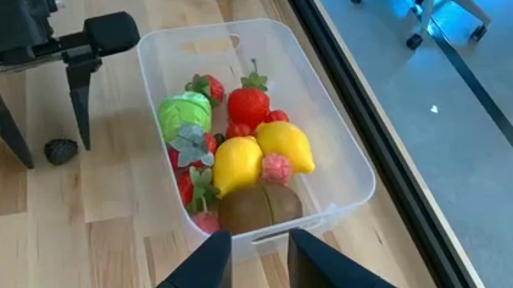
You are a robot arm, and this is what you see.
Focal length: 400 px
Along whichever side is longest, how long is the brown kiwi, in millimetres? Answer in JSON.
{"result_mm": 62}

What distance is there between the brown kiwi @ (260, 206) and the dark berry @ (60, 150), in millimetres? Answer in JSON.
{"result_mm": 177}

